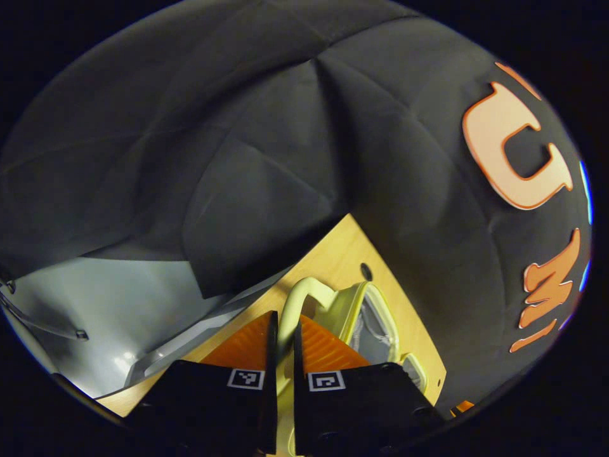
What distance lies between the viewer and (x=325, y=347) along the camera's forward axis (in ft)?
0.290

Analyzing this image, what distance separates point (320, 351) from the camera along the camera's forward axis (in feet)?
0.277

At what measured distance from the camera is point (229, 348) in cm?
8.0

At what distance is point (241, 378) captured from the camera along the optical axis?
2.10 inches

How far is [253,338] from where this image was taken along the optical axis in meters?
0.093

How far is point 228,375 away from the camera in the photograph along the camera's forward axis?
0.054m

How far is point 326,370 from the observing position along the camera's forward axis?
2.71 inches

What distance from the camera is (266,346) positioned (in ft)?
0.280

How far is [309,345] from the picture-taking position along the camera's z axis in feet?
0.298
